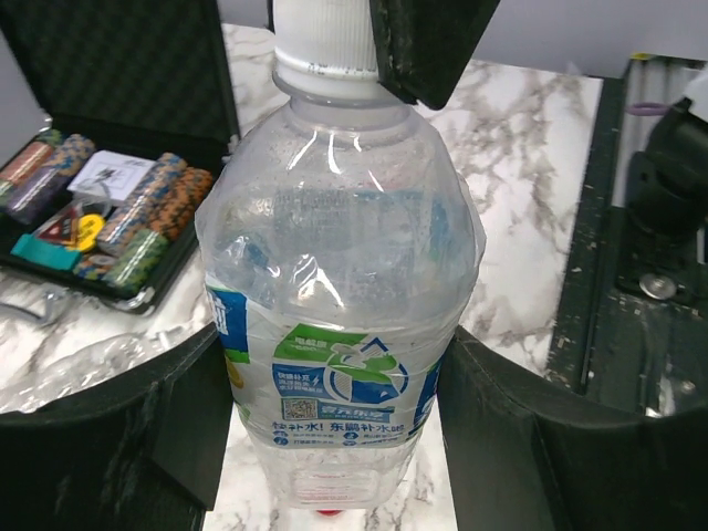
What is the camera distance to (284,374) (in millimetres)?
109

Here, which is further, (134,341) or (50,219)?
(50,219)

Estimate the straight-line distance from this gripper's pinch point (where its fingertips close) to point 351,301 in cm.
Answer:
5.7

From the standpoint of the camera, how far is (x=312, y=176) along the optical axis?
0.093m

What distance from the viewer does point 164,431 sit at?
8.5cm

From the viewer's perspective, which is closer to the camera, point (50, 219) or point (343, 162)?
point (343, 162)

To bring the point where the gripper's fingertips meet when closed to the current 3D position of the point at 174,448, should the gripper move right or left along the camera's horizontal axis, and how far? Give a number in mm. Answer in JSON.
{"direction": "left", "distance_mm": 31}

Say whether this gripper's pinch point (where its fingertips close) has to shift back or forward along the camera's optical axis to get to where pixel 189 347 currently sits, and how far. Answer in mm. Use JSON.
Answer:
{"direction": "back", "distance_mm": 40}

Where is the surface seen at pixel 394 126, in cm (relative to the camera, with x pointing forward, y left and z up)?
(9.2, -0.8, 3.1)

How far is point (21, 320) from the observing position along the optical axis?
46.1cm

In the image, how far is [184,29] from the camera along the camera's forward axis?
1.447 ft

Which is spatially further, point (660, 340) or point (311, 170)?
point (660, 340)

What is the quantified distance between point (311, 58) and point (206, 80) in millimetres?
456

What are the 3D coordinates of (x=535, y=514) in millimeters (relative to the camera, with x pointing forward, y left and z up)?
(69, -29, -39)

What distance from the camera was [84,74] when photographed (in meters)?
0.526

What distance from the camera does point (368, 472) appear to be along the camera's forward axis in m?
0.142

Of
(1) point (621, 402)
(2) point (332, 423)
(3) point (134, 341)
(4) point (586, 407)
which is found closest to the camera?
(4) point (586, 407)

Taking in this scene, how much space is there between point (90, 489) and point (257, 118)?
61.7cm

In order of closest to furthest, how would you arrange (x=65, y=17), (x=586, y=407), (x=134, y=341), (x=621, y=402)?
(x=586, y=407) < (x=621, y=402) < (x=134, y=341) < (x=65, y=17)

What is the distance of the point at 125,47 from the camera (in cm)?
48.2

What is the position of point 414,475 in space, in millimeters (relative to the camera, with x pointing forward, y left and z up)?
(349, -46, -165)

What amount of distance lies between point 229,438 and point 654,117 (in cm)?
62.8

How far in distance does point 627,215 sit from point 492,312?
19.6 centimetres

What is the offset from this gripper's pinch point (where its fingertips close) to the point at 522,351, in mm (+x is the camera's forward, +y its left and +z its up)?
(249, -159, -55)

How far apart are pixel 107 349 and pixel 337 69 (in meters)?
0.441

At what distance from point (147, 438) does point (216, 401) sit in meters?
0.038

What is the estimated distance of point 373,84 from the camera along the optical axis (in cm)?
8.2
